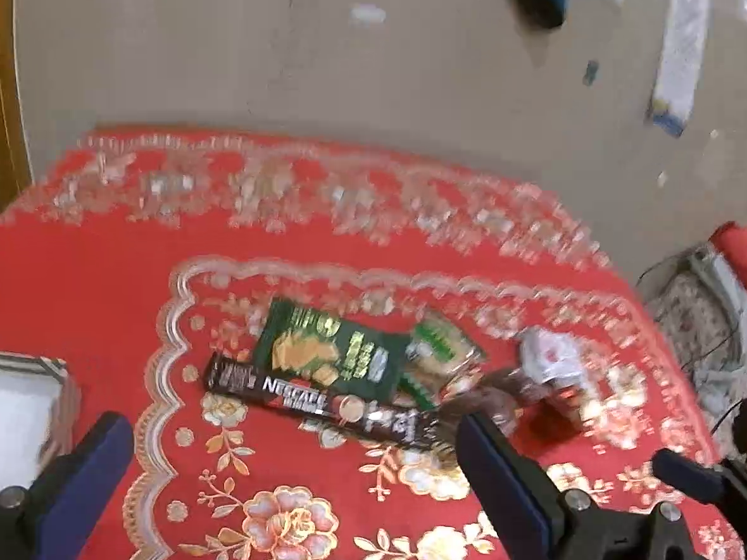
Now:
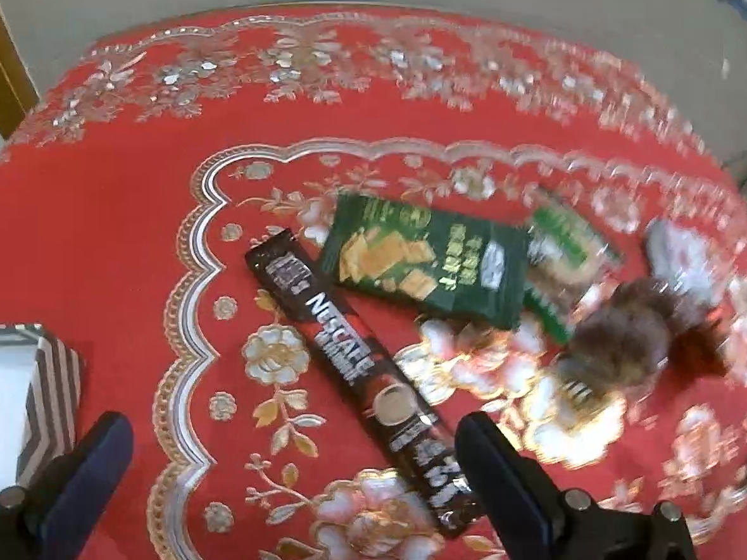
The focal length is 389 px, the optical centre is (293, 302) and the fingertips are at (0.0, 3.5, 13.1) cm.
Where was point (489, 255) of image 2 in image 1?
[376, 357]
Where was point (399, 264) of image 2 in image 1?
[314, 360]
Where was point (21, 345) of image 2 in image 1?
[39, 375]
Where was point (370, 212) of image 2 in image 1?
[296, 319]
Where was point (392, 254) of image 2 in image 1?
[309, 352]
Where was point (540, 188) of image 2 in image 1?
[428, 307]
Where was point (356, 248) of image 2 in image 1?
[284, 345]
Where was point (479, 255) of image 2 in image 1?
[370, 356]
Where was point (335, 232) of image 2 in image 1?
[269, 329]
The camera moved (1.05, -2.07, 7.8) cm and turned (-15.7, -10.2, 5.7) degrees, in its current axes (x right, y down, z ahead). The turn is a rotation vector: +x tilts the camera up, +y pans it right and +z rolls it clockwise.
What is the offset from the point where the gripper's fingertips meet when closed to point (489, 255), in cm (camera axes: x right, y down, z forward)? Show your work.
In image 1: (376, 357)
Lens distortion: too large to triangulate
Depth ≈ 15.6 cm
Right of the camera ≈ 8.7 cm
Down from the camera ≈ -2.1 cm
From the fingertips = (right, down, depth) - fingertips = (8.7, -2.1, 15.6) - (0.0, 3.5, 13.1) = (8.7, -5.6, 2.5) cm
Between the fingers? no
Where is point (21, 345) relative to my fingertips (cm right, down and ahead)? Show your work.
In image 1: (39, 375)
Lens distortion: noticeable, but triangulation still works here
Without the rotation = (39, 375) rotated by (15.7, 10.2, -5.7) degrees = (135, 285)
Disparity in x = 135 - 21 = 114 px
Pixels from centre = 135 - 293 = -158 px
Depth = (focal length × move right - pixels from centre × move ahead) / disparity = (389 × 1.05 - (-158) × 7.8) / 114 = (408.45 - (-1232.4)) / 114 = 1640.85 / 114 = 14.4 cm
Right of the camera ≈ -12.3 cm
Down from the camera ≈ 2.0 cm
From the fingertips = (right, down, depth) - fingertips = (-12.3, 2.0, 14.4) - (0.0, 3.5, 13.1) = (-12.3, -1.5, 1.3) cm
Between the fingers? no
